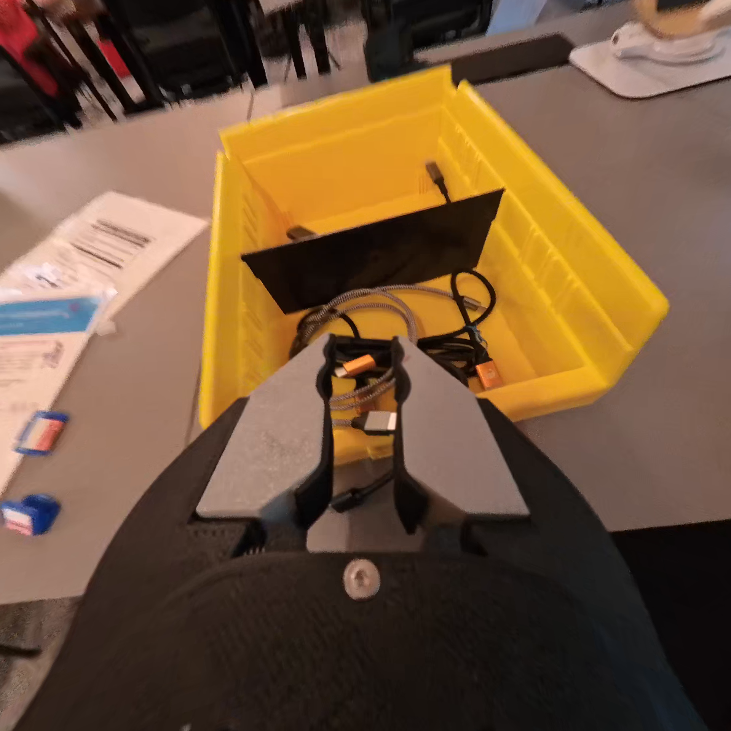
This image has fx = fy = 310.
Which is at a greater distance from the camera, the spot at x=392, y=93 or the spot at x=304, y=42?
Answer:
The spot at x=304, y=42
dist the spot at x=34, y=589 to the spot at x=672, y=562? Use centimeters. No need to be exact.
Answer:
43 cm
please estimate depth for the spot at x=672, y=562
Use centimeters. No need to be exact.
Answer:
20 cm
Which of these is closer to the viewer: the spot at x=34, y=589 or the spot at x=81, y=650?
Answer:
The spot at x=81, y=650
